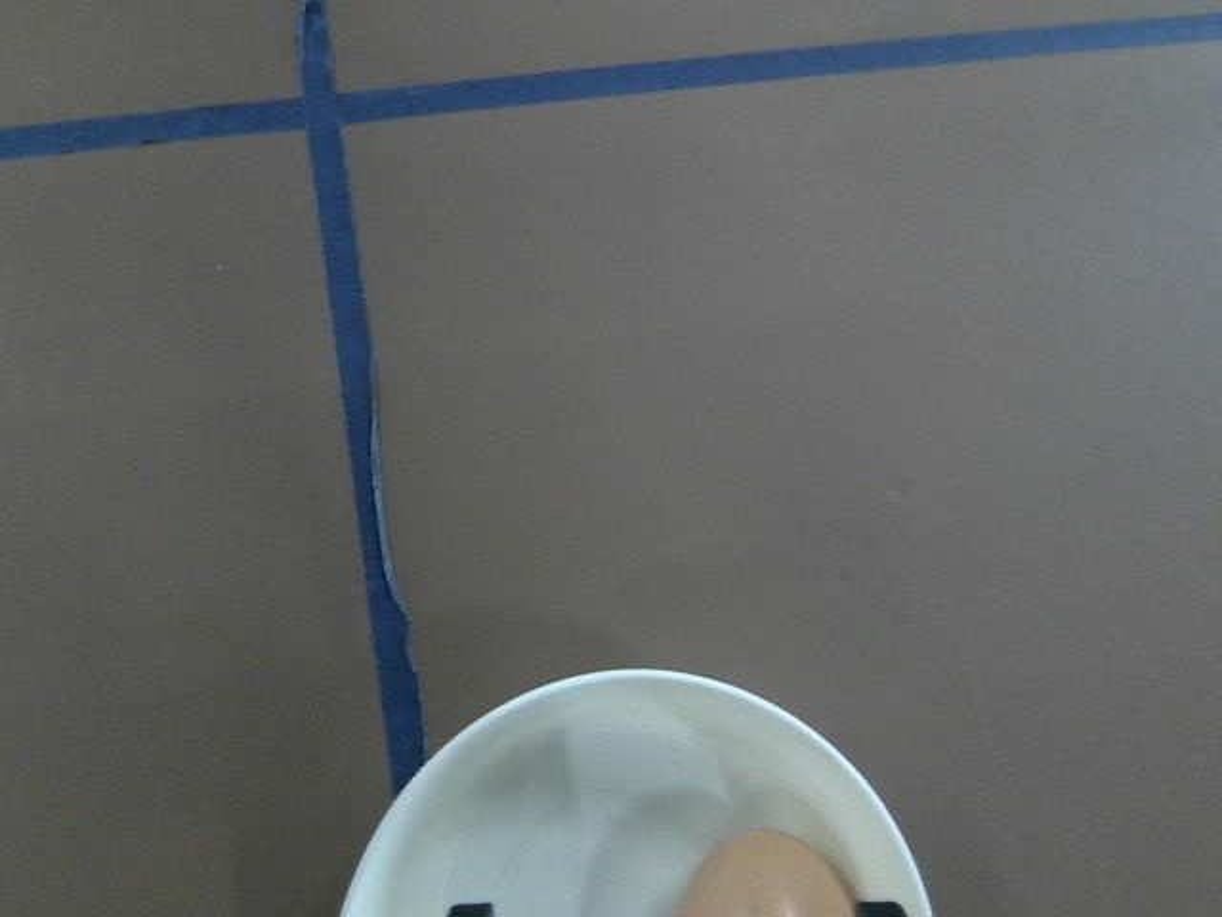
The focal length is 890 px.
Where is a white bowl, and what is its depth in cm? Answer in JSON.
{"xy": [579, 803], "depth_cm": 21.8}
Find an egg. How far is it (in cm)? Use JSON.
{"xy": [760, 874], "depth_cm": 20.7}
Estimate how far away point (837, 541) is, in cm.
24.5
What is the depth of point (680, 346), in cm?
25.2
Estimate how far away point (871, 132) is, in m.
0.272
